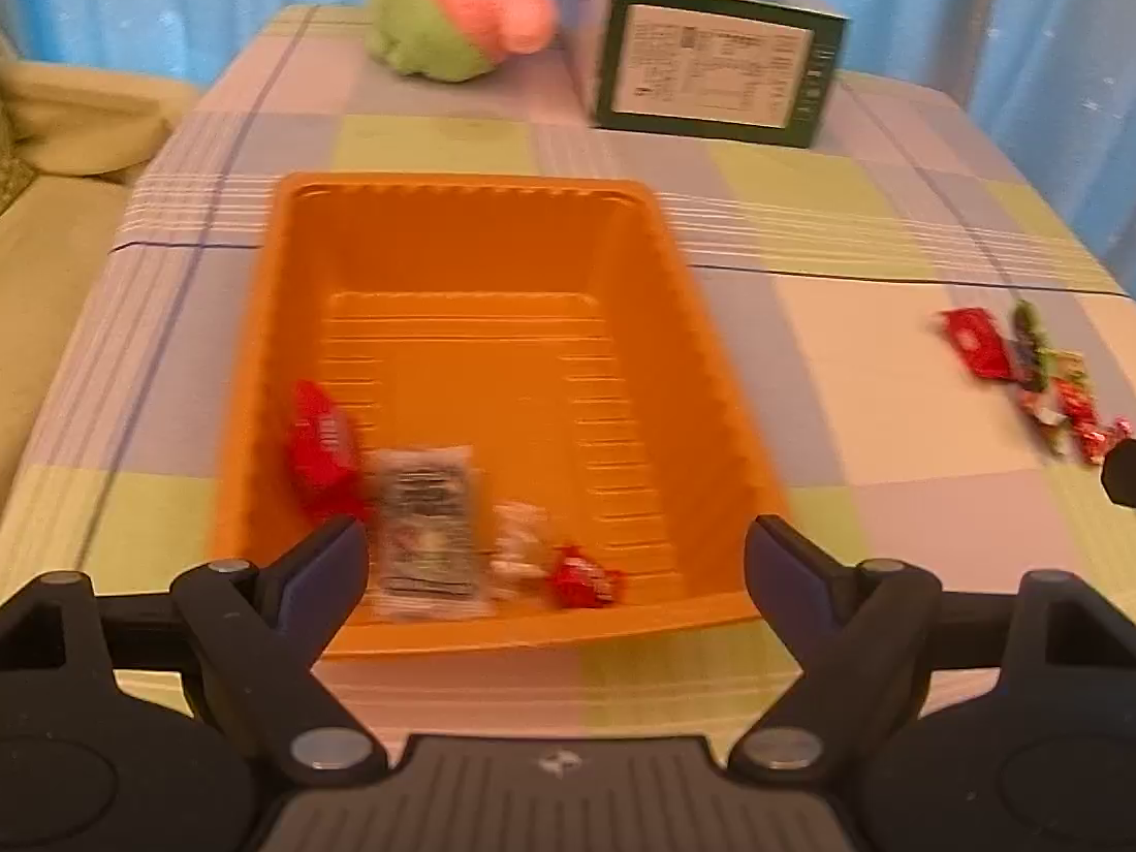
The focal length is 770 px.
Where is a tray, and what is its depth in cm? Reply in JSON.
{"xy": [474, 194], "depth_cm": 41.7}
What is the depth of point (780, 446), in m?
0.396
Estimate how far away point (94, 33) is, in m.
1.078
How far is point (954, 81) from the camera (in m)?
0.831
